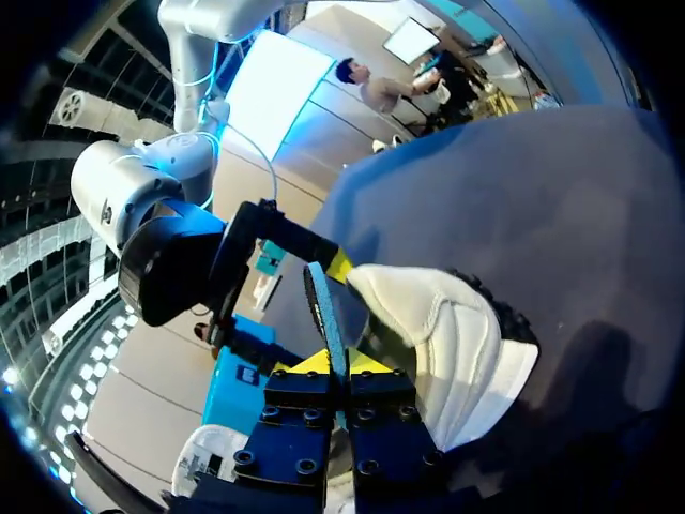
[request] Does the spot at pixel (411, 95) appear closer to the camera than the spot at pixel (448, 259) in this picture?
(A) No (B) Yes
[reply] A
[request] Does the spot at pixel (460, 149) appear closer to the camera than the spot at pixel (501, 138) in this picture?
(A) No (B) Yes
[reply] A
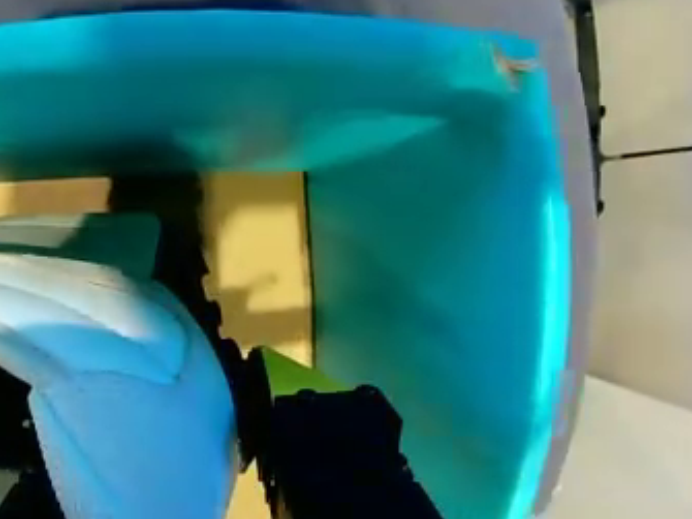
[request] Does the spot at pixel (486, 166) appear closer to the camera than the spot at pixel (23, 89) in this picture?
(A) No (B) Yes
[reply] A
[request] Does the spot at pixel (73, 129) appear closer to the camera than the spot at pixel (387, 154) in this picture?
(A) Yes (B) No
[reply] A
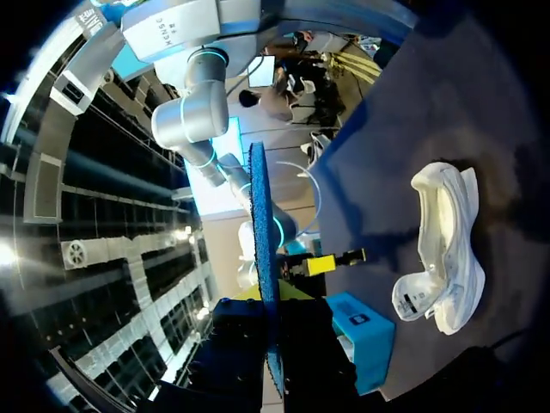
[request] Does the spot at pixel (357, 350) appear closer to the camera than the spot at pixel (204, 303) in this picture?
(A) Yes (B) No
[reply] A
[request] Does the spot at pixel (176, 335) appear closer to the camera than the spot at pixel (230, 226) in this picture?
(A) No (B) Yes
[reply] A
